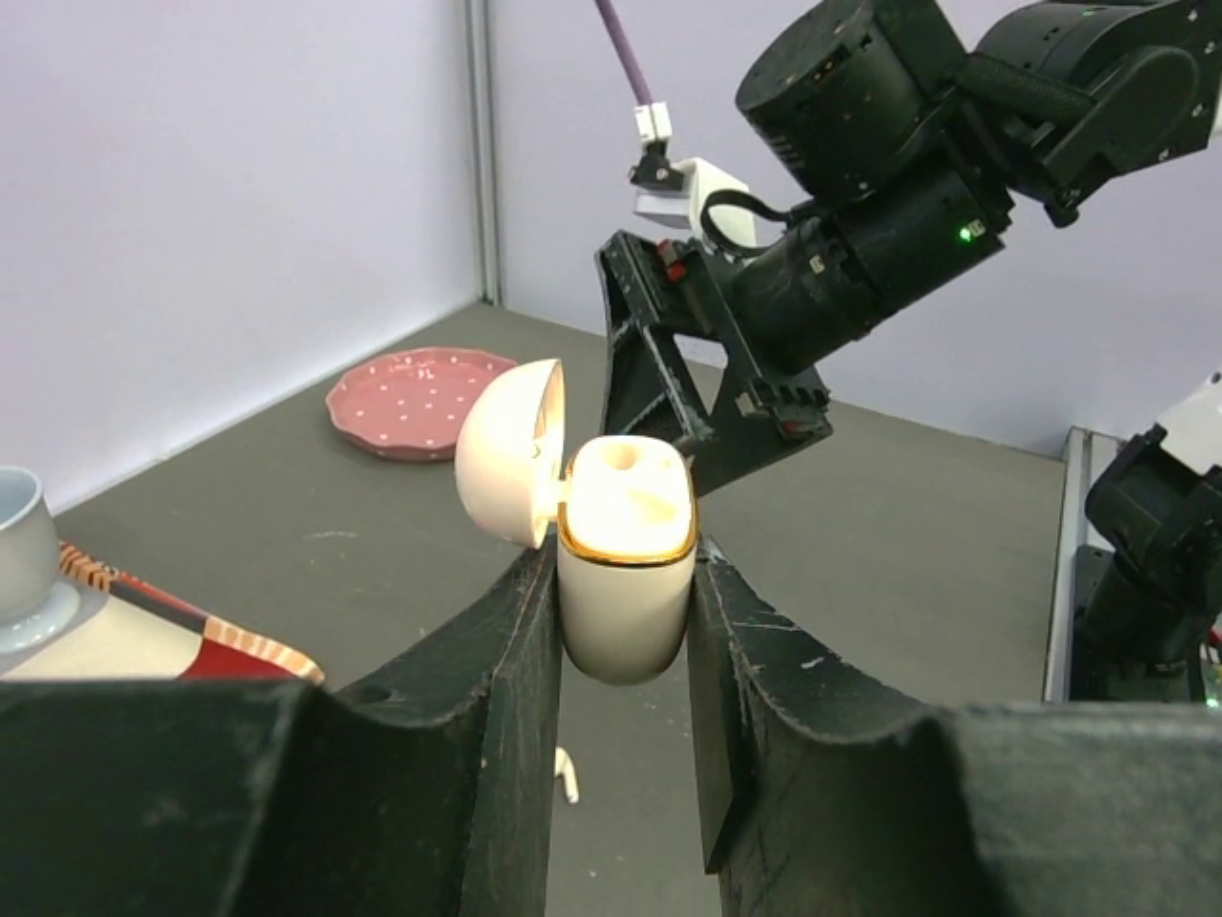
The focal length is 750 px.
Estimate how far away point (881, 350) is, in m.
0.819
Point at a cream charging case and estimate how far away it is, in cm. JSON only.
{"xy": [621, 505], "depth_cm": 12.3}
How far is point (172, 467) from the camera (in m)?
0.647
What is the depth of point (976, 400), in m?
0.794
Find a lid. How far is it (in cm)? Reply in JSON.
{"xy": [510, 440], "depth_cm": 11.2}
